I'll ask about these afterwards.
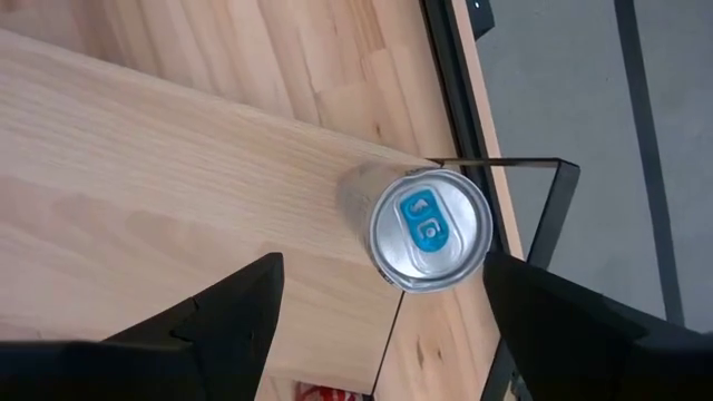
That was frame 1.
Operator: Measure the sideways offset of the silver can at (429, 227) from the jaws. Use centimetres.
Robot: 2 centimetres right.
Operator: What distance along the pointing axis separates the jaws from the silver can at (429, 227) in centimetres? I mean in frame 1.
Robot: 4 centimetres.
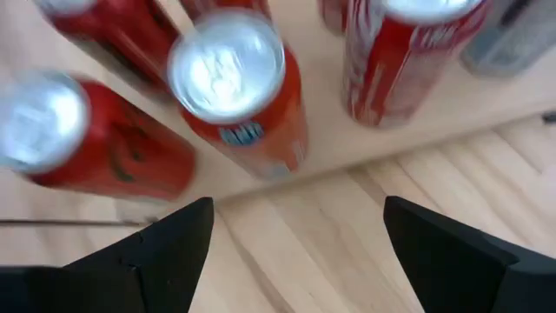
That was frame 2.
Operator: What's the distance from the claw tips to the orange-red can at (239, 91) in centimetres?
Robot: 6 centimetres.
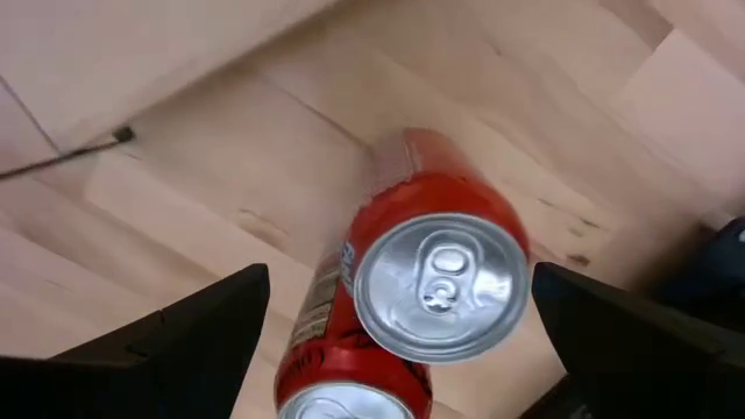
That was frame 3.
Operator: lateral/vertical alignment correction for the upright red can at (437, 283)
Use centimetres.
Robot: 1 centimetre right, then 0 centimetres down.
